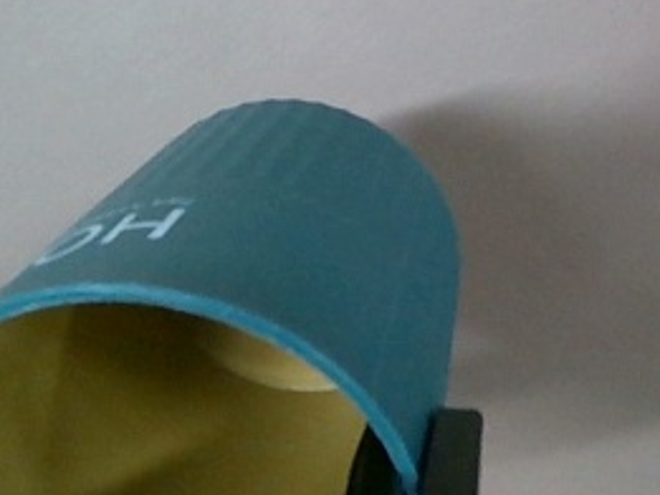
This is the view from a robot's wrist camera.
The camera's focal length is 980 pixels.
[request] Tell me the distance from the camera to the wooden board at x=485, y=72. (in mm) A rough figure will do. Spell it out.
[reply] Not in the image
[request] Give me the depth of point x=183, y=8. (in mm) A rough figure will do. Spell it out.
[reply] Three hundred four millimetres
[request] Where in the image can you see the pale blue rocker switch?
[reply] No pale blue rocker switch visible
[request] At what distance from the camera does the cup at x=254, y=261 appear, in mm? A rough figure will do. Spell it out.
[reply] One hundred forty-nine millimetres
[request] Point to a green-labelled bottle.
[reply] Not in the image
